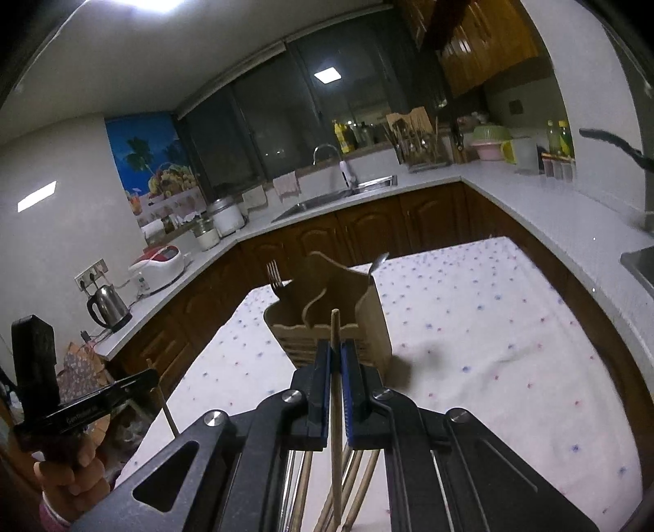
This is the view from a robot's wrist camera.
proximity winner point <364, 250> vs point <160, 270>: Point <160, 270>.
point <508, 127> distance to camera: 1.12m.
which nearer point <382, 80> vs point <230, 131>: Point <382, 80>.
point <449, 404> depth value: 0.26m.
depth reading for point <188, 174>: 2.01m.
